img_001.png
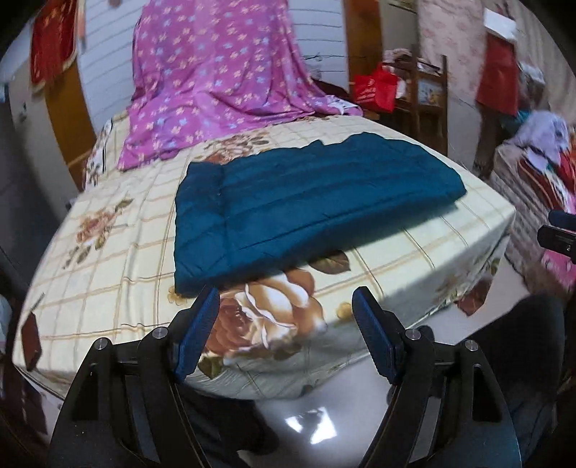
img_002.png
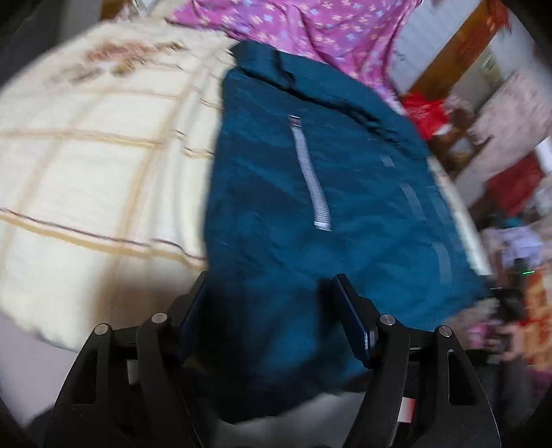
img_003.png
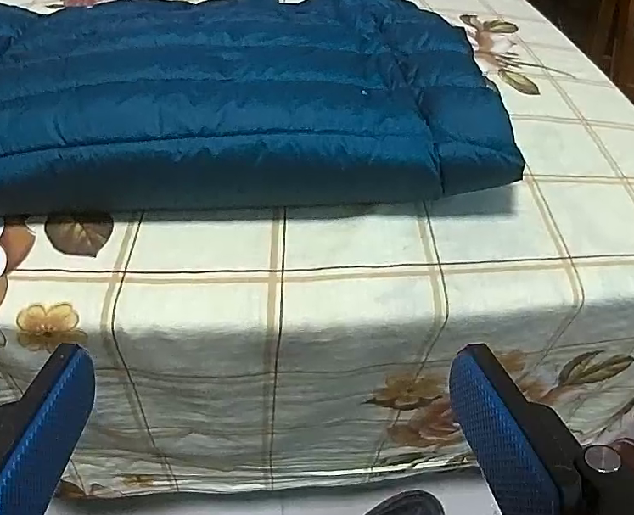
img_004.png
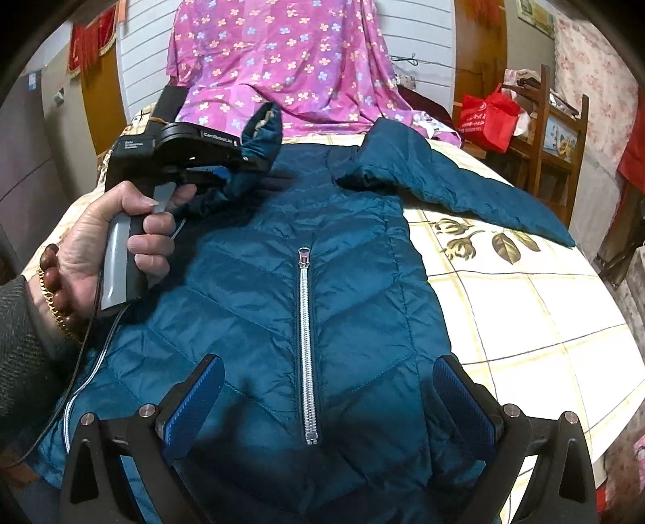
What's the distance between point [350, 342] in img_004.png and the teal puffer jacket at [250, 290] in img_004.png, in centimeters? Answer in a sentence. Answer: The teal puffer jacket at [250, 290] in img_004.png lies at a distance from point [350, 342] in img_004.png of about 8.9 cm.
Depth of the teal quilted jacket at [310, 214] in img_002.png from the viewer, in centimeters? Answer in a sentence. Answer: From the lens, the teal quilted jacket at [310, 214] in img_002.png is about 16.5 cm away.
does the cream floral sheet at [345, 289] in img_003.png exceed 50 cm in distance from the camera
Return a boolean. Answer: false
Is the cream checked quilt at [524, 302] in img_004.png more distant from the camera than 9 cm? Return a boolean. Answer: true
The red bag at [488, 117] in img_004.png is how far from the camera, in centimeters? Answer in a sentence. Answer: Seen from the camera, the red bag at [488, 117] in img_004.png lies at a depth of 71.8 cm.
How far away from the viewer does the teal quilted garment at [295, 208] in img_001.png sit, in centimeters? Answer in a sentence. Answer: The teal quilted garment at [295, 208] in img_001.png appears at a camera distance of 30.8 cm.
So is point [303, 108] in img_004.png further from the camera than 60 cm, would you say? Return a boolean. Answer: true
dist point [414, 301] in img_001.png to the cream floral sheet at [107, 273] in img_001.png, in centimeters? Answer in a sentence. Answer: The straight-line distance between point [414, 301] in img_001.png and the cream floral sheet at [107, 273] in img_001.png is 61.2 cm.
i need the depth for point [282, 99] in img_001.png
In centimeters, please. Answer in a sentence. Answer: As far as I can tell, point [282, 99] in img_001.png is 111.8 cm from the camera.
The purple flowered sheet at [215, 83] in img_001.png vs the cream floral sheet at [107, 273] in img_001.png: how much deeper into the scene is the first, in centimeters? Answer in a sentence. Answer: From the camera, the purple flowered sheet at [215, 83] in img_001.png is more distant than the cream floral sheet at [107, 273] in img_001.png by 61.9 cm.
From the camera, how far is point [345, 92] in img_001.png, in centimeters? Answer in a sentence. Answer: The distance between the lens and point [345, 92] in img_001.png is 126.1 cm.
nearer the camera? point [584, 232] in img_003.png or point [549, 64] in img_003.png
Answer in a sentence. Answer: Between point [584, 232] in img_003.png and point [549, 64] in img_003.png, the one that comes first in depth is point [584, 232] in img_003.png.
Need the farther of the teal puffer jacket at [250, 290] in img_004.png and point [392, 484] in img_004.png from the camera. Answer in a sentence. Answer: In terms of distance to the camera, between the teal puffer jacket at [250, 290] in img_004.png and point [392, 484] in img_004.png the larger belongs to the teal puffer jacket at [250, 290] in img_004.png.
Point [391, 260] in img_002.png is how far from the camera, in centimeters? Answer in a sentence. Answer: Looking through the camera, point [391, 260] in img_002.png is about 16.6 cm away.
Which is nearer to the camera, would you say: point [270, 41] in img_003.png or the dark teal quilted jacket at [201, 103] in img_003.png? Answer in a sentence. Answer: Out of point [270, 41] in img_003.png and the dark teal quilted jacket at [201, 103] in img_003.png, closest to the camera is the dark teal quilted jacket at [201, 103] in img_003.png.
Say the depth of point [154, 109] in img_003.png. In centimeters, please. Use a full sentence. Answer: The camera's distance to point [154, 109] in img_003.png comes out to 34.4 cm.
